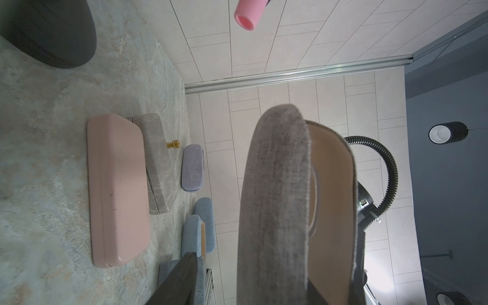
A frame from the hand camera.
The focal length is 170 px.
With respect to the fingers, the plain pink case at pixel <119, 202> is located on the left.
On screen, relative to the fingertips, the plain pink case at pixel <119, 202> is higher.
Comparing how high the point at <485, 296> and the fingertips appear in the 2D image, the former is lower.
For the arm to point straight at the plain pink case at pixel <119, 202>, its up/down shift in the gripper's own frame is 3 centimeters down.
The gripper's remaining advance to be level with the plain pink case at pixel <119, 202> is 8 centimeters.
